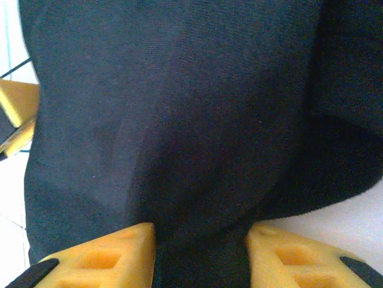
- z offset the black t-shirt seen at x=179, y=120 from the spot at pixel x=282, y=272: 36 mm
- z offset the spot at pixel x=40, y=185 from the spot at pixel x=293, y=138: 86 mm
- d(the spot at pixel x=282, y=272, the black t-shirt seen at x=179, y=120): 60 mm
